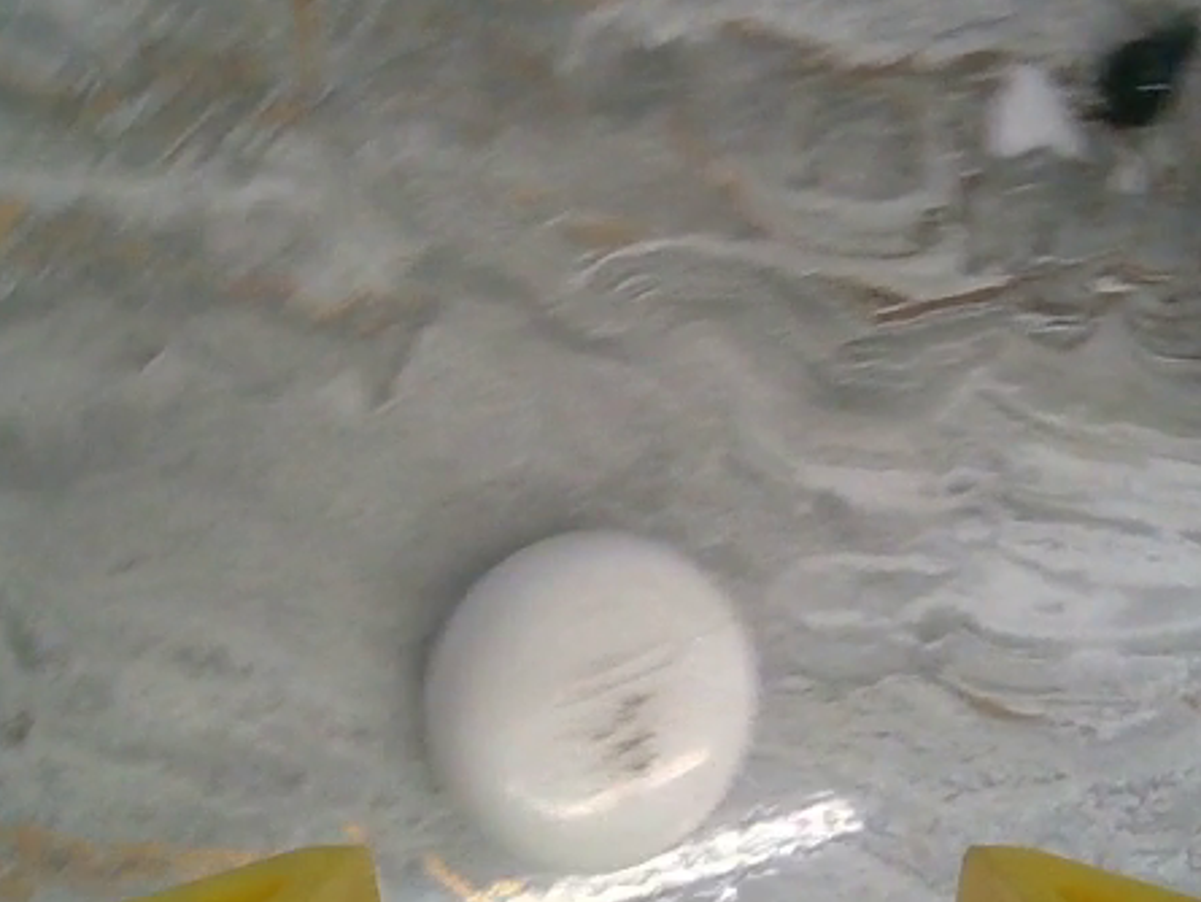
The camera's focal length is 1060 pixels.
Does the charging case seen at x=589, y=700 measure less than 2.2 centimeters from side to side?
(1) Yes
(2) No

2

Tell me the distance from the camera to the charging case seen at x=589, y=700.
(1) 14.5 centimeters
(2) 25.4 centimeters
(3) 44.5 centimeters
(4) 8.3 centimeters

1

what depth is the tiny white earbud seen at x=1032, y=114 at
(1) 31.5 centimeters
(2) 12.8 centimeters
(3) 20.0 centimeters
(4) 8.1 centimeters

3

